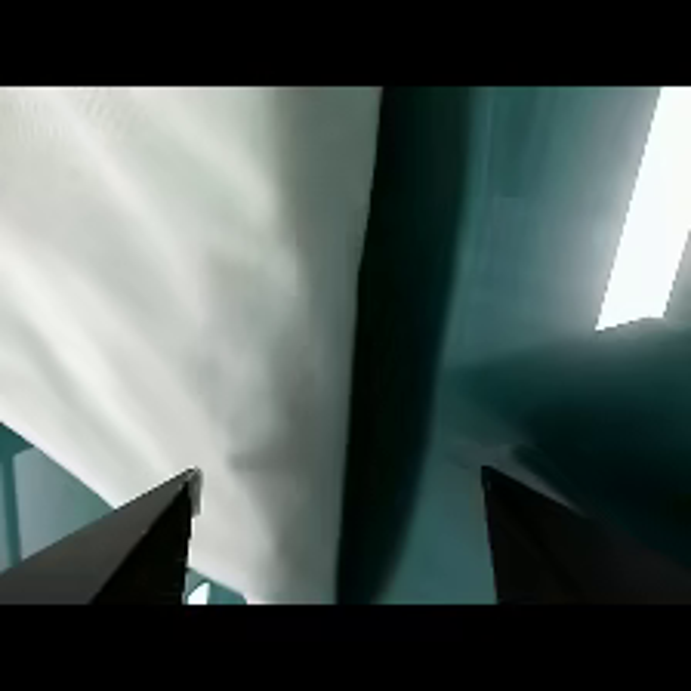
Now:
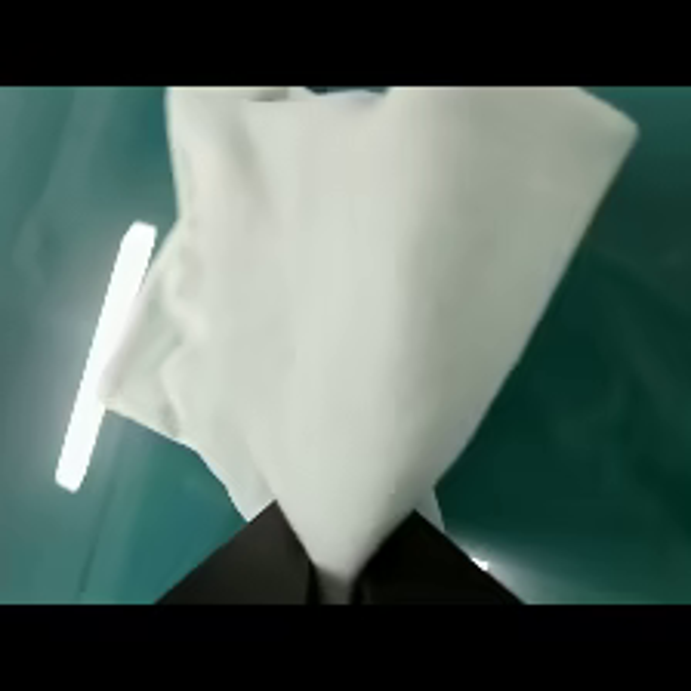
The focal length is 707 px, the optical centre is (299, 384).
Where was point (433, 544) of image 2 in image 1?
on the gripper
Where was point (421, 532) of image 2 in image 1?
on the gripper
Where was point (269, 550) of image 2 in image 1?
on the gripper
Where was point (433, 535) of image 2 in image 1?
on the gripper
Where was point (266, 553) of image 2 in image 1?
on the gripper
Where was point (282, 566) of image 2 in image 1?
on the gripper
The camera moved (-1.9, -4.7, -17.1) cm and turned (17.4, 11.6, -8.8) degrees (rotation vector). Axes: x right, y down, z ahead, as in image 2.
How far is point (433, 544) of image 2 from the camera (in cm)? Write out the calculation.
Match in image 1: it moves with the camera, so can't triangulate
Estimated depth ≈ 12.8 cm
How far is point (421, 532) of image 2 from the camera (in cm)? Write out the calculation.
Match in image 1: it moves with the camera, so can't triangulate
Estimated depth ≈ 13.4 cm
